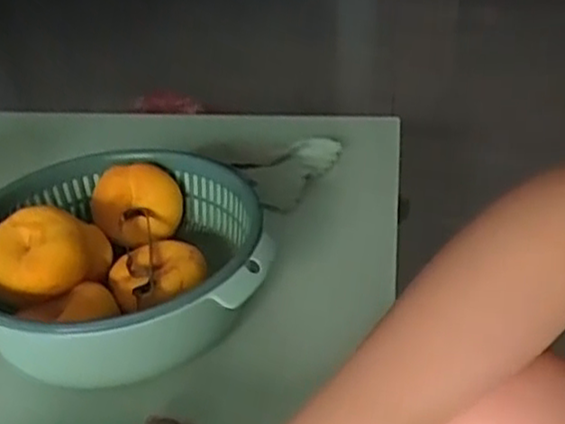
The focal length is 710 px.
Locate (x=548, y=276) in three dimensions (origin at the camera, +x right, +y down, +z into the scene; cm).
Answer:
(12.9, 3.1, 34.5)

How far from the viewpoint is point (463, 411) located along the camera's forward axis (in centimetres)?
34.8

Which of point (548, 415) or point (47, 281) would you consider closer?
point (548, 415)

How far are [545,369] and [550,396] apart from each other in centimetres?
1.3

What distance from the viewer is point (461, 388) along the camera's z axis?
346 millimetres

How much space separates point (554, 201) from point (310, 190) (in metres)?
0.38

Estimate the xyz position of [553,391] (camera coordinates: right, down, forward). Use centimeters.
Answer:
(13.5, 9.0, 35.4)

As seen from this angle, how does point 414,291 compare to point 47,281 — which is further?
point 47,281

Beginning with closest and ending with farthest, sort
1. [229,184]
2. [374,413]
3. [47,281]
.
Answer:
1. [374,413]
2. [47,281]
3. [229,184]

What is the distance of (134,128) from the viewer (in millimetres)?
878

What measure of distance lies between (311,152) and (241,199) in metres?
0.20

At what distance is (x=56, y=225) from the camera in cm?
52.1

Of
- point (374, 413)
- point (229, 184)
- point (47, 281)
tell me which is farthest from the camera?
point (229, 184)

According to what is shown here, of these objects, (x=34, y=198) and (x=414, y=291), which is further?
(x=34, y=198)

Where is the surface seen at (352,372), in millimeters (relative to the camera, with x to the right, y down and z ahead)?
(35, 79, 350)

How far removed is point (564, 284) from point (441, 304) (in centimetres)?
6.1

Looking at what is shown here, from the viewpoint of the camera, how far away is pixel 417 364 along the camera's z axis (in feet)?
1.13

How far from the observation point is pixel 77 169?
2.047ft

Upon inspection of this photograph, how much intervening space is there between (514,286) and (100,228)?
0.38 m

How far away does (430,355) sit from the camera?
0.35 metres

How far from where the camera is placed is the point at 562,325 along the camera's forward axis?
13.91 inches

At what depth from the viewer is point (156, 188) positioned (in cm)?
60.8

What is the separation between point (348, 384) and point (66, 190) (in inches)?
14.77
